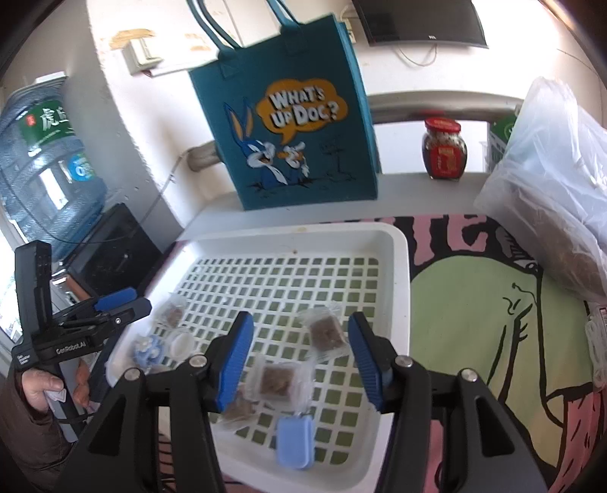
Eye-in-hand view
Q: distance between the point at (415, 94) and the point at (206, 178)? Measure in centimeters. No need to be exact. Number only.
53
Depth reading at the point at (197, 360)? Measure in centimeters. No need to be exact. Number only.
8
What distance separates the point at (206, 178) from the camera? Measure in centimeters. No need to be exact. Number only.
56
Tell me how far into the scene the point at (251, 297) sits, measured from the camera. Measure in centimeters. No need to be exact. Number only.
25
